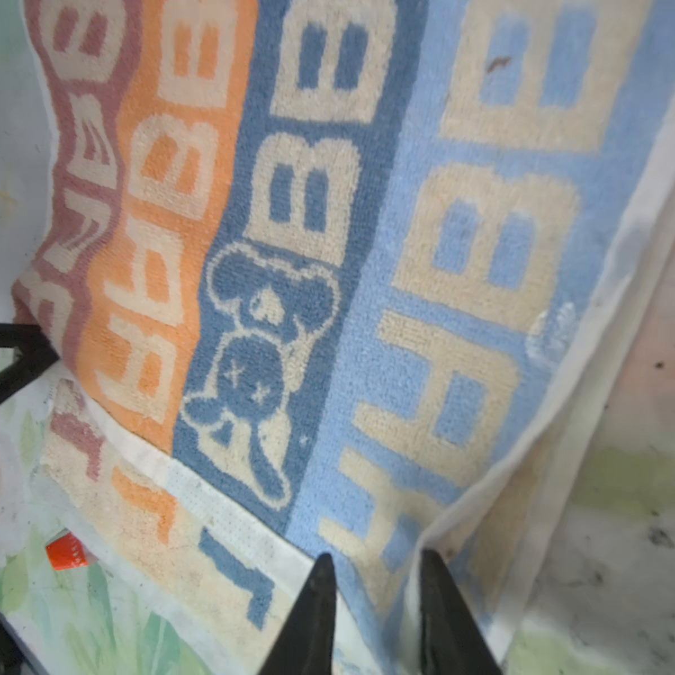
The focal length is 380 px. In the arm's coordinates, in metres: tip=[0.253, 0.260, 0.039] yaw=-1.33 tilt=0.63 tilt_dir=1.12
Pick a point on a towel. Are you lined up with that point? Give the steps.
Towel: pixel (359, 193)
Going straight down, the gripper lands at: (405, 534)
Error right in the picture ≈ -0.013 m
Error up in the picture ≈ 0.092 m
Picture right, in the arm's axes = (cos(yaw), sin(yaw)) = (cos(-1.33), sin(-1.33)) = (0.238, -0.971)
Picture up, in the arm's axes = (-sin(yaw), cos(yaw)) = (0.971, 0.238)
Move = error right × picture right + error up × picture up = -0.013 × (0.238, -0.971) + 0.092 × (0.971, 0.238) = (0.086, 0.035) m
Goal = tip + move = (0.253, 0.260) + (0.086, 0.035) = (0.339, 0.295) m
Distance to move = √(0.086² + 0.035²) = 0.093 m
Lined up (within 0.02 m)? 0.093 ≥ 0.02, so no
